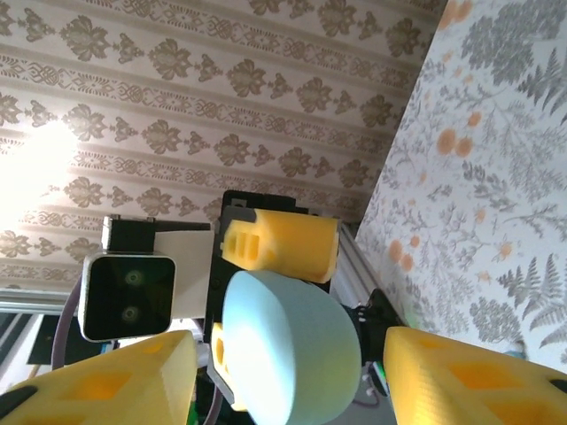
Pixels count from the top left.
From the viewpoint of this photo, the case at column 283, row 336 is 0.095 m away.
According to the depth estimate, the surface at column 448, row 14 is 0.557 m from the camera.
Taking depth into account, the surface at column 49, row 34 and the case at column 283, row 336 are 0.679 m apart.
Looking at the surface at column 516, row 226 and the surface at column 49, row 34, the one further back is the surface at column 49, row 34.
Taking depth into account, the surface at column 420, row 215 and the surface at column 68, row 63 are 0.639 m apart.
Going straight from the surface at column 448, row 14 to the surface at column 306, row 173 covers 0.378 m.
